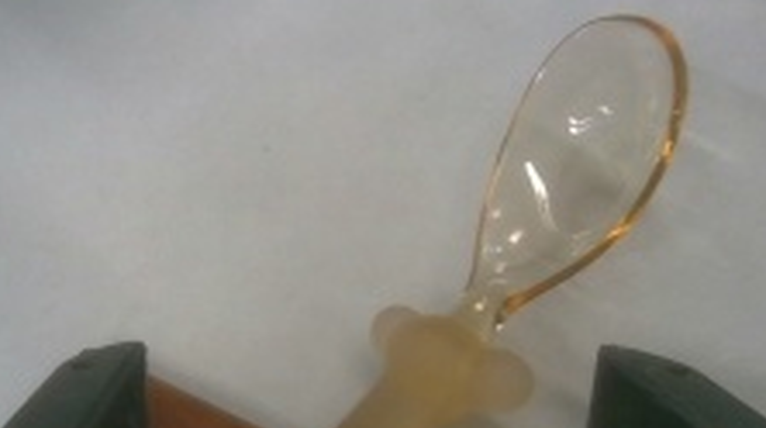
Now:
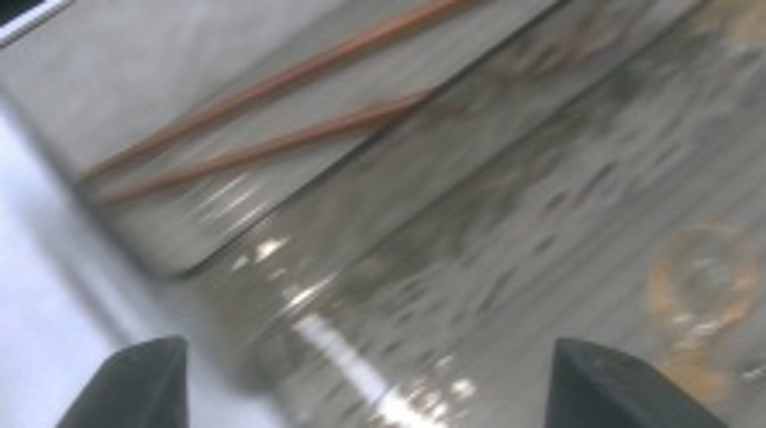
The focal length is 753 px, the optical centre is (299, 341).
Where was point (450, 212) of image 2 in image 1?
out of view
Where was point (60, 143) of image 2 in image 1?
out of view
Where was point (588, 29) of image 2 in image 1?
out of view
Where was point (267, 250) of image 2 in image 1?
out of view
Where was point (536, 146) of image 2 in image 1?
out of view
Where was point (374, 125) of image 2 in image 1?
out of view
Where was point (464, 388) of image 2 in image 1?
out of view
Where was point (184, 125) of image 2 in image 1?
out of view
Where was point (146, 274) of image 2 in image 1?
out of view
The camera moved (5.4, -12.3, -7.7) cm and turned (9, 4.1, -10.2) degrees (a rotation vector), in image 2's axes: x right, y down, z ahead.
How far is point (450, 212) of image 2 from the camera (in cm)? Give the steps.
In image 1: out of view, so can't triangulate
Depth ~ 21.2 cm
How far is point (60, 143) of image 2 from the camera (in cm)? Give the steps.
In image 1: out of view, so can't triangulate
Depth ~ 32.6 cm
